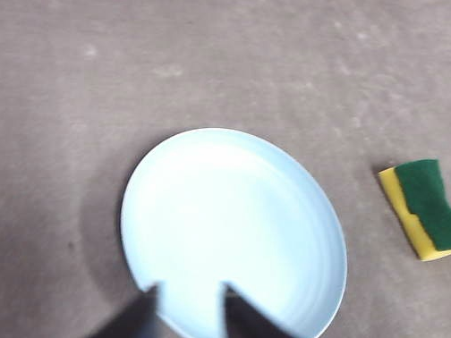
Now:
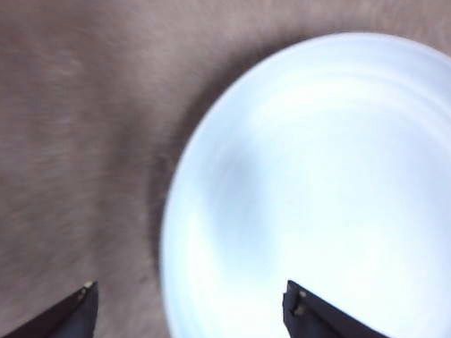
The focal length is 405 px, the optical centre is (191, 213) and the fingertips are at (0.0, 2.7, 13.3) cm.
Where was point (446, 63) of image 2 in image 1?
[278, 150]
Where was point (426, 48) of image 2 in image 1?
[265, 142]
